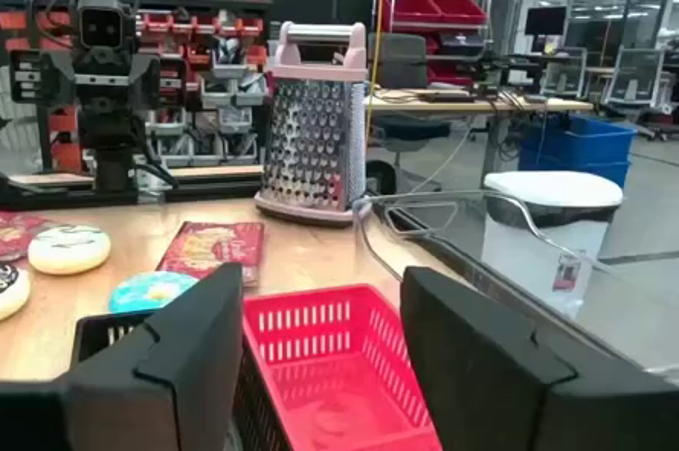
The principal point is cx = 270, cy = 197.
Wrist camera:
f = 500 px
1. Locate the white-iced doughnut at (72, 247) in 3D relative to the camera. Output x, y, z in metres, where the axes are x right, y down, z forward.
(-0.208, 0.052, 0.515)
2. so where's the red food packet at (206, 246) relative to the camera? x, y, z please, in metres, axes x right, y down, z forward.
(-0.076, 0.057, 0.583)
